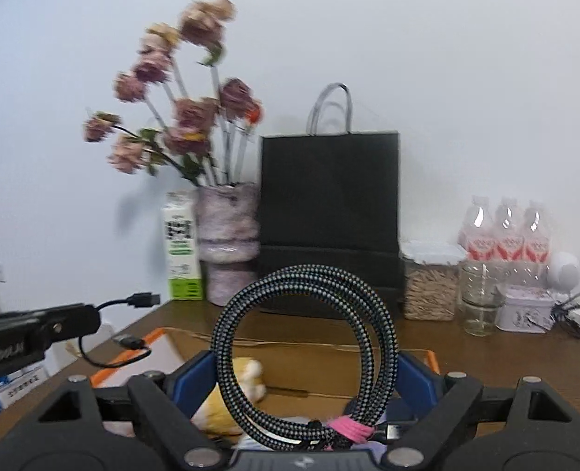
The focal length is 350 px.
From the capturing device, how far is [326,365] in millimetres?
364

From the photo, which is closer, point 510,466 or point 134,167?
point 510,466

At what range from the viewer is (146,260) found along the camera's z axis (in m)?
0.868

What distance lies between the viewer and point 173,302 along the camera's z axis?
28.15 inches

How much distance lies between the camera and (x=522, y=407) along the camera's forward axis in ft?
0.204

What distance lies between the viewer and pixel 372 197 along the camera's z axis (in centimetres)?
55.5

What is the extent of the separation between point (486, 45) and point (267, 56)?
0.459 meters

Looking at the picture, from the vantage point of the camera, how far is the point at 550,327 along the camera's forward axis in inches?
18.26

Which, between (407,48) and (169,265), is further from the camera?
(169,265)

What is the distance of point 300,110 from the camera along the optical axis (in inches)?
26.88

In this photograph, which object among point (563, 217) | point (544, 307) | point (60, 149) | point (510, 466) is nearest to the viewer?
point (510, 466)

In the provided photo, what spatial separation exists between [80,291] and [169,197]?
0.577m

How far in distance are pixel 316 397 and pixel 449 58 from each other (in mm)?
651

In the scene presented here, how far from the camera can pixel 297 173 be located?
0.599 metres

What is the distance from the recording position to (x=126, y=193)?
0.856 meters

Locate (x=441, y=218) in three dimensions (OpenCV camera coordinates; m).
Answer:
(0.295, -0.038, 0.634)

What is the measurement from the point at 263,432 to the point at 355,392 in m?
0.273

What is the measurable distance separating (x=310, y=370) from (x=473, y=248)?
390 mm

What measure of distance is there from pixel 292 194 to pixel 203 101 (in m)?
0.225

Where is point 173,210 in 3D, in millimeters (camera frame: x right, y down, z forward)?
(-245, -56, 698)

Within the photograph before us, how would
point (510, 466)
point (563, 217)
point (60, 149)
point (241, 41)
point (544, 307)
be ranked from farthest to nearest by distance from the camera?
point (60, 149)
point (241, 41)
point (563, 217)
point (544, 307)
point (510, 466)

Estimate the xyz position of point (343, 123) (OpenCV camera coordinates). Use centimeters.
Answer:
(10.3, -22.7, 66.2)

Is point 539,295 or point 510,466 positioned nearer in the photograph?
point 510,466
